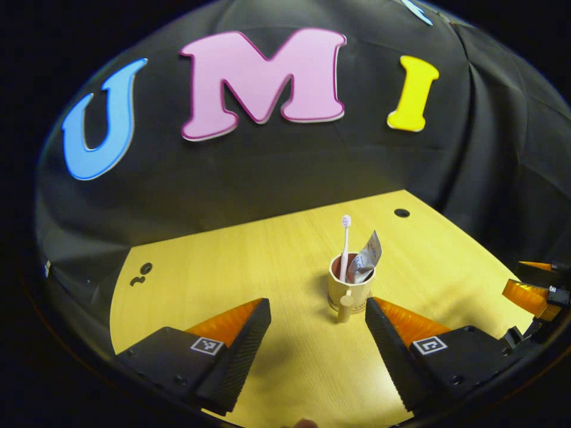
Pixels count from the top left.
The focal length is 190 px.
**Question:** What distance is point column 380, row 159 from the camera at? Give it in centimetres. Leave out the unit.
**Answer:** 48.1

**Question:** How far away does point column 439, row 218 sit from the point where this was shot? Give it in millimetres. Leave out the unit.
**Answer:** 469

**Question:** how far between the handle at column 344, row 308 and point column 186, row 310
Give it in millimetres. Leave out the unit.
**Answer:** 341

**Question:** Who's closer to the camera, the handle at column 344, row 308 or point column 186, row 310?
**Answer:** handle at column 344, row 308

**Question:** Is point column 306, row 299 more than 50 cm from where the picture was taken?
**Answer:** no

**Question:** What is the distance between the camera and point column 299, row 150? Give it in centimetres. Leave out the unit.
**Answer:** 42.0

